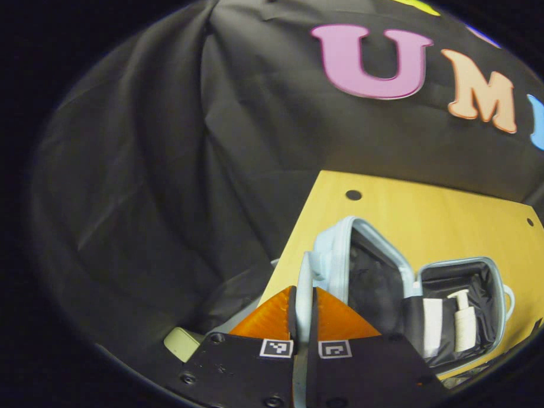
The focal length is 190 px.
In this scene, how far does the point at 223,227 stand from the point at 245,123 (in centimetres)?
48.3

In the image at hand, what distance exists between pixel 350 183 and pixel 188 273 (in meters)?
0.75

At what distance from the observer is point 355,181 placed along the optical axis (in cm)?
60.5

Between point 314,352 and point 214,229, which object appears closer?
point 314,352

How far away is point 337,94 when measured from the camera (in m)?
0.44

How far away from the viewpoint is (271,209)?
874 millimetres

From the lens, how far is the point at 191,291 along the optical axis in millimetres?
707

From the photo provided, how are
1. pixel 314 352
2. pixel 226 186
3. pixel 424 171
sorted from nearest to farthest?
pixel 314 352, pixel 424 171, pixel 226 186

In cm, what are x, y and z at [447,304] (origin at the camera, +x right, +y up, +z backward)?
(34.6, -23.7, -20.2)

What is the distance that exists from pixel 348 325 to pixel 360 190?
1.858 feet

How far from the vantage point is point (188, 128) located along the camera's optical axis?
0.55 metres

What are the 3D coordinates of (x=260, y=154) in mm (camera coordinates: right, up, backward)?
(-48, 210, -692)

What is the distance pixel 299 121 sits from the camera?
555 mm

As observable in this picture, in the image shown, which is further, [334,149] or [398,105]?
[334,149]

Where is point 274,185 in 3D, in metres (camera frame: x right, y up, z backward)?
(0.007, 0.087, -0.779)

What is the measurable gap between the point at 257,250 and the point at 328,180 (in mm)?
544

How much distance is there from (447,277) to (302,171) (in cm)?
62.1

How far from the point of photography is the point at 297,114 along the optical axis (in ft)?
1.76

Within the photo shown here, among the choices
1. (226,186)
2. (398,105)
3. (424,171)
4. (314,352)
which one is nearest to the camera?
(314,352)

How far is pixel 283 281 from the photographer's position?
1.250ft

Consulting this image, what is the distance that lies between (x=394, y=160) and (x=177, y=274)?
0.93m

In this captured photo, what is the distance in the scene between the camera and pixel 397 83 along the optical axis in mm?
324
